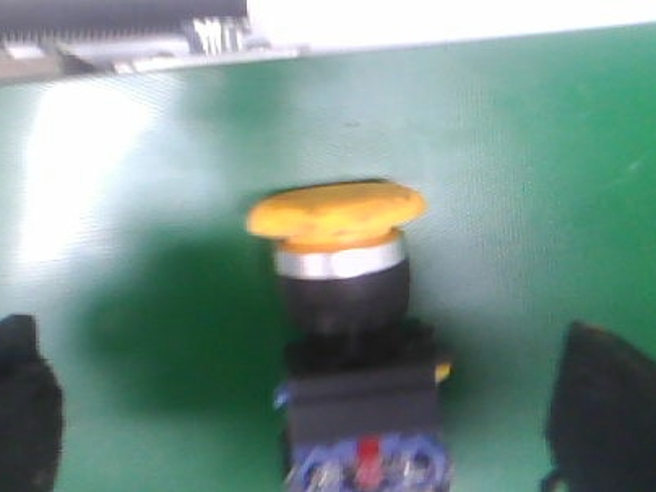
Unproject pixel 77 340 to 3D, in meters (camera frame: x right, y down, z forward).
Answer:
(-0.061, 0.023, 0.196)

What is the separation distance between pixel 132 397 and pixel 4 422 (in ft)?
0.345

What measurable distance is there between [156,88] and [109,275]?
0.047 metres

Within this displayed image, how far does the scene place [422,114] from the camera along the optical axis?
0.193 metres

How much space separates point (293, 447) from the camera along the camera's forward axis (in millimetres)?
172

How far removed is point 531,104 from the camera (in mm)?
195

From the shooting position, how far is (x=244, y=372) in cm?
20.0

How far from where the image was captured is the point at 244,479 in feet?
0.668

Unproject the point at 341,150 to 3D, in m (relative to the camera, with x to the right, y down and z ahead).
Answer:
(0.003, -0.023, 0.193)

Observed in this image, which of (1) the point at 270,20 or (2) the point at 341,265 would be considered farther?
(1) the point at 270,20

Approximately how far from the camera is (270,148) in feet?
0.630

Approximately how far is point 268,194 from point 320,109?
0.024m

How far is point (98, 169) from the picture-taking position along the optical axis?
190mm

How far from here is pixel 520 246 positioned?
0.654ft

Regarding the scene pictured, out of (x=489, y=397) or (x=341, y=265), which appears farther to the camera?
(x=489, y=397)

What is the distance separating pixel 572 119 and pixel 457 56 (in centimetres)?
3.3

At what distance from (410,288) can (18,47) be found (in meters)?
0.112

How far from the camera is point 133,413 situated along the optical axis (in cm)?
20.0

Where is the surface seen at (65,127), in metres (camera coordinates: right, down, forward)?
(-0.063, -0.028, 0.188)
